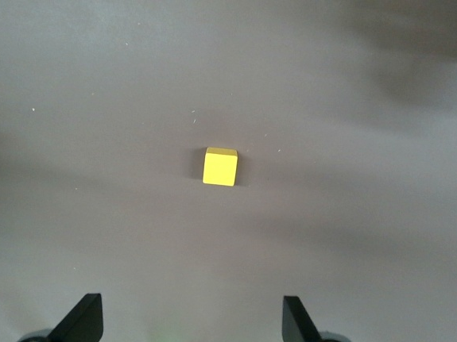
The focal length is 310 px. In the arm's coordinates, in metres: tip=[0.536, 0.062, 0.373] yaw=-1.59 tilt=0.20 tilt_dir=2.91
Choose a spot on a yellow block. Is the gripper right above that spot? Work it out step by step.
Yellow block: pixel (219, 171)
Where the gripper would land: (215, 165)
Offset right in the image: about 0.006 m
Offset up in the image: about -0.009 m
Image right, in the arm's axes = (cos(yaw), sin(yaw)) = (cos(-1.59), sin(-1.59)) = (-0.019, -1.000)
Image up, in the arm's axes = (-sin(yaw), cos(yaw)) = (1.000, -0.019)
Move = offset right * image right + offset up * image up = 0.006 * (-0.019, -1.000) + (-0.009) * (1.000, -0.019) = (-0.009, -0.006) m
Goal = tip + move = (0.536, 0.062) + (-0.009, -0.006) = (0.527, 0.056) m
Length of the move = sqrt((-0.009)^2 + (-0.006)^2) = 0.011 m
Lined up (within 0.02 m)? 0.011 < 0.02, so yes
